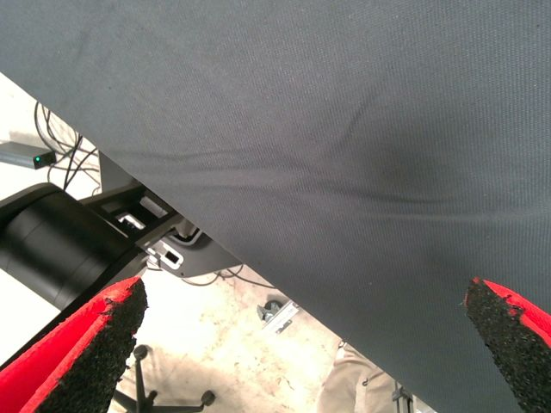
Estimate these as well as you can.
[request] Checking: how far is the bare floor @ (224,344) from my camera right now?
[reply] About 1.54 m
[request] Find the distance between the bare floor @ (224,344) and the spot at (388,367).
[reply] About 1.49 m
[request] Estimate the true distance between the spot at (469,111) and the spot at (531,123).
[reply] About 0.02 m
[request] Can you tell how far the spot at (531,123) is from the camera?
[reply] About 0.12 m
